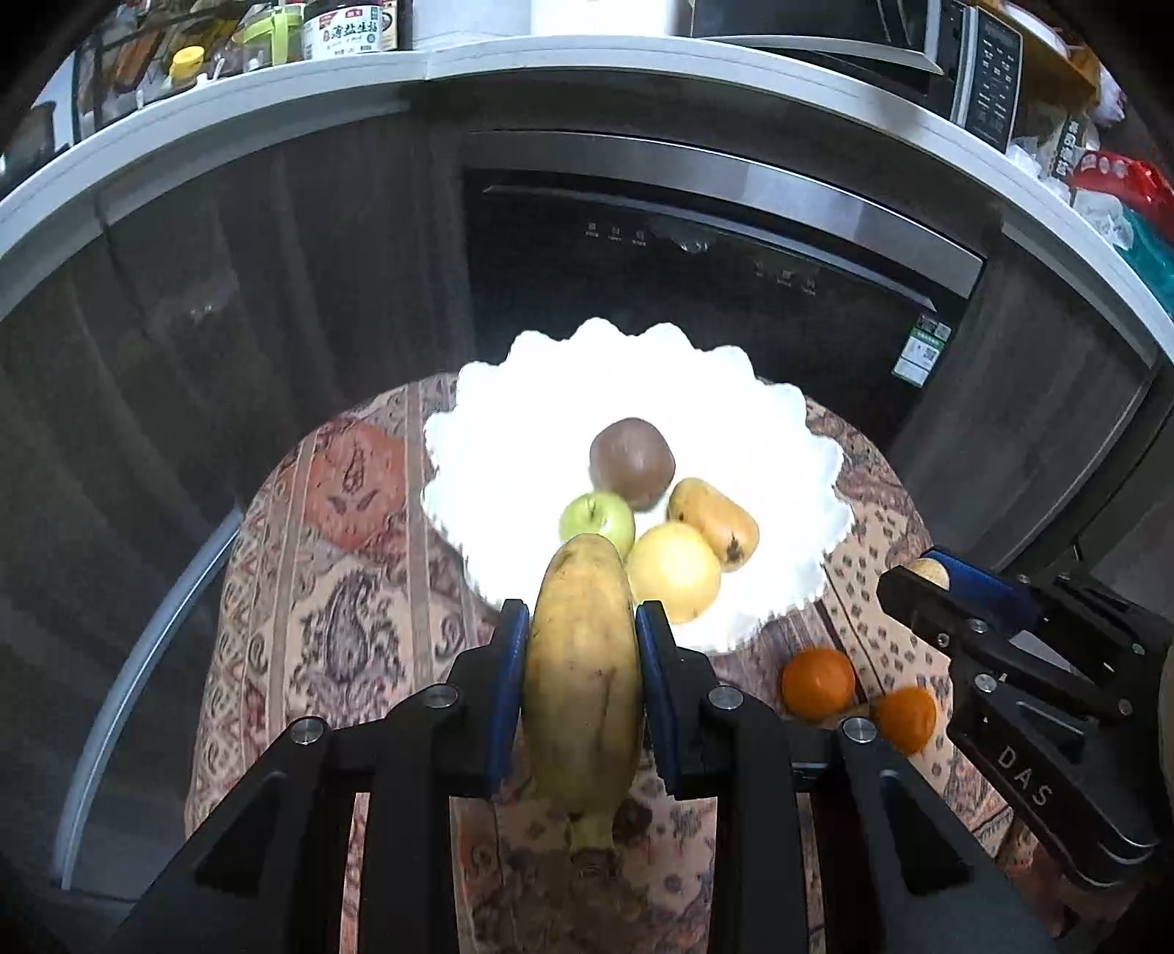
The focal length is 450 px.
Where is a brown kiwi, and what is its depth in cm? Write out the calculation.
Location: (633, 461)
Edges: (594, 439), (670, 482)
Span in the image = sqrt((670 - 594)^2 + (482 - 439)^2) = 87 px
True span ≈ 5.9 cm
Distance = focal length * true span / span in the image = 450 * 5.9 / 87 = 30.5 cm
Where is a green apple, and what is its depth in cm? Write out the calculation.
Location: (601, 511)
Edges: (564, 510), (635, 530)
Span in the image = sqrt((635 - 564)^2 + (530 - 510)^2) = 74 px
True span ≈ 4.4 cm
Distance = focal length * true span / span in the image = 450 * 4.4 / 74 = 26.8 cm
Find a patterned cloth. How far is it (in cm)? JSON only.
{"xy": [348, 607], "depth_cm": 26.8}
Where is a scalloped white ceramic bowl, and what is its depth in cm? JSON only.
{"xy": [507, 452], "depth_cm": 32.6}
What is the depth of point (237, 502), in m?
0.371
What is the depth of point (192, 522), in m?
0.317
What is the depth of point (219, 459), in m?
0.334
